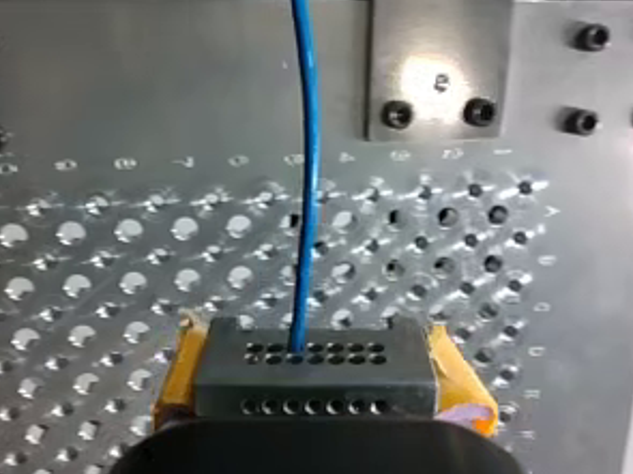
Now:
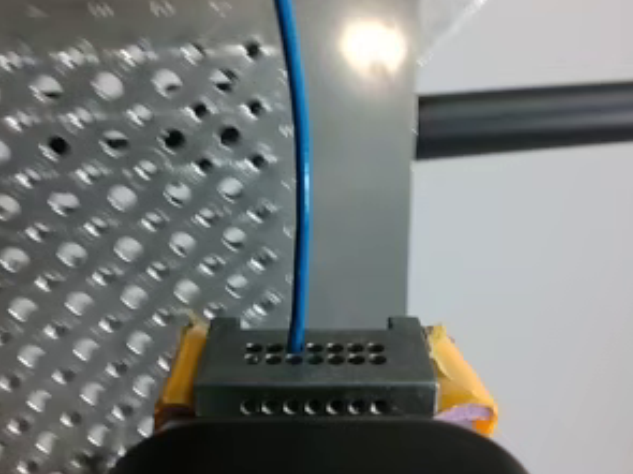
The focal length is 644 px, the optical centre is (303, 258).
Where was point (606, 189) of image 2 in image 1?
out of view
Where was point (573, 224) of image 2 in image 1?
out of view
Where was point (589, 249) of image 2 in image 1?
out of view
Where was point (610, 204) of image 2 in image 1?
out of view
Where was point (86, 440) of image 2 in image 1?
out of view
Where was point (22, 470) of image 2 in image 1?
out of view
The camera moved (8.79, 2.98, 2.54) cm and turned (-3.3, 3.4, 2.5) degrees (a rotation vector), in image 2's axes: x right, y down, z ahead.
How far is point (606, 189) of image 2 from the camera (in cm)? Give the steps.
In image 1: out of view, so can't triangulate
Estimated depth ≈ 32.1 cm
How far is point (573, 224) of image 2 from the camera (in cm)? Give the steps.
In image 1: out of view, so can't triangulate
Estimated depth ≈ 32.4 cm
